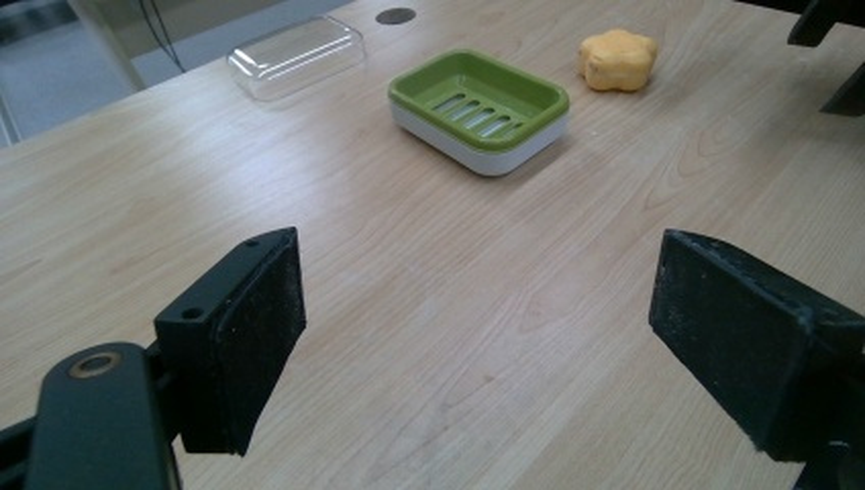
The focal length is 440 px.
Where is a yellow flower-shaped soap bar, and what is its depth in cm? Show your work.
Position in the image: (617, 54)
Edges: (580, 57), (654, 62)
Span in the image = √((654 - 580)² + (62 - 57)²) = 74 px
Real span ≈ 5.8 cm
Depth = focal length · real span / span in the image = 440 · 5.8 / 74 = 34.5 cm
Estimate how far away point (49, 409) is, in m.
0.055
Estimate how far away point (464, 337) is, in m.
0.246
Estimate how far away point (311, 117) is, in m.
0.405
